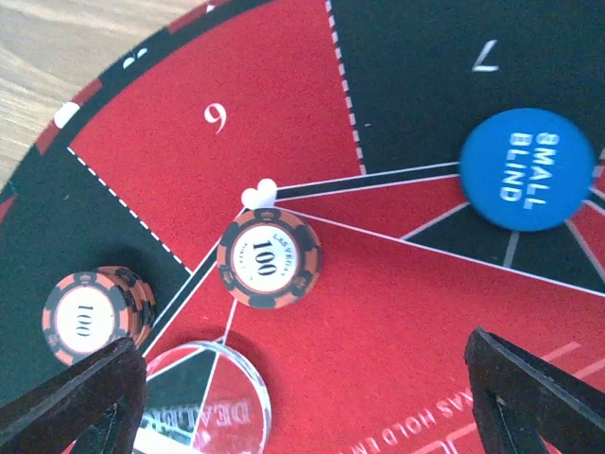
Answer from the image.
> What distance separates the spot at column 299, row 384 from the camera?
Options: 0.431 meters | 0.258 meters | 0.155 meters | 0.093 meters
0.155 meters
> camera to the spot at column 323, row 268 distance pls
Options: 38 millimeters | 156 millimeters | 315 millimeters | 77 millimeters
156 millimeters
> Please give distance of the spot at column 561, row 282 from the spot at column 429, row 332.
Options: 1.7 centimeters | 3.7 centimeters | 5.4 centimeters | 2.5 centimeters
5.4 centimeters
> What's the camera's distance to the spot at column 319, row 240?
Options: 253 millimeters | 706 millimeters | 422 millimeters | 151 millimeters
151 millimeters
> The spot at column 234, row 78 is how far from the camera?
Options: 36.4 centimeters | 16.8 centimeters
16.8 centimeters
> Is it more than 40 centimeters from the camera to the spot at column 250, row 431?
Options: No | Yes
No
